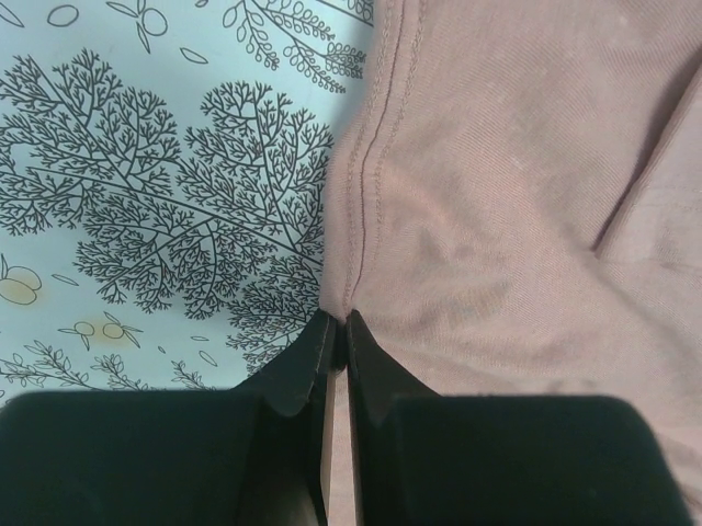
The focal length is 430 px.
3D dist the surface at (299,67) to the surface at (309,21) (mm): 11
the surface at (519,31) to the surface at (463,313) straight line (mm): 90
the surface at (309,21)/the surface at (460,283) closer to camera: surface at (309,21)
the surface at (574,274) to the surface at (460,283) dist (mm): 43
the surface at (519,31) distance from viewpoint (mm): 110
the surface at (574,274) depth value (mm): 154
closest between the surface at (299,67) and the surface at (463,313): surface at (299,67)
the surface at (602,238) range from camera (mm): 147
